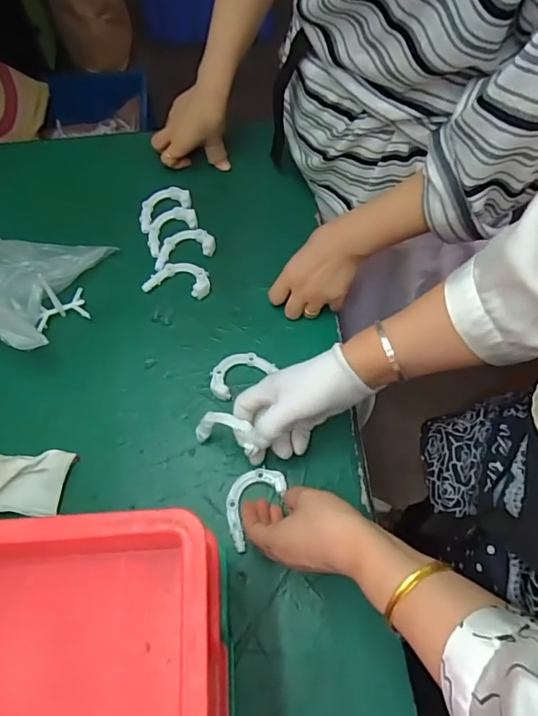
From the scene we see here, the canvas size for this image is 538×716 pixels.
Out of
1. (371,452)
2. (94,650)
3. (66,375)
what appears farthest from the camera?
(371,452)

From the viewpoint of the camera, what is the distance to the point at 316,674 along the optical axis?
454 millimetres

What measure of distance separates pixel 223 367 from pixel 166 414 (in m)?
0.085

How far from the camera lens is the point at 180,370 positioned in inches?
22.92

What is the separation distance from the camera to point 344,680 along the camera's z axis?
45.2 centimetres

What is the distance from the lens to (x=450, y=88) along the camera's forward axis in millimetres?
427

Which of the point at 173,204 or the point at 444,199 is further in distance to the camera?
the point at 173,204

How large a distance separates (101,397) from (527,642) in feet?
1.501

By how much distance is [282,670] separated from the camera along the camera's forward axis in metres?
0.454

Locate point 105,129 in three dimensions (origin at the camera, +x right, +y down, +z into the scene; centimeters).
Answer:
(-59.1, -82.8, 175.2)

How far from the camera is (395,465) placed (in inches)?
49.70

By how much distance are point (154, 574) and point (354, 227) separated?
1.227 feet

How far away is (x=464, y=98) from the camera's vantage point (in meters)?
0.408

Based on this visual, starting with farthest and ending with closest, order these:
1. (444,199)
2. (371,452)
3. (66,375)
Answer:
(371,452), (66,375), (444,199)

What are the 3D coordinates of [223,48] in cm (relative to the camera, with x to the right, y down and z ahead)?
(-5.6, -37.6, 58.9)

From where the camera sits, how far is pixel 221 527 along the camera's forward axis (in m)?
0.505

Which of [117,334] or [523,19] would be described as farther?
[117,334]

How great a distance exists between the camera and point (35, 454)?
0.535 metres

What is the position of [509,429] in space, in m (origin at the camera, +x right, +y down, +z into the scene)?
(0.208, 0.062, 0.428)

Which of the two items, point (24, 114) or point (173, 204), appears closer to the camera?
point (173, 204)

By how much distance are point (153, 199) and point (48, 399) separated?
30.2 centimetres

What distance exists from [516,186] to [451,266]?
20.9cm

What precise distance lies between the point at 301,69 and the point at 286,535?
0.471 metres
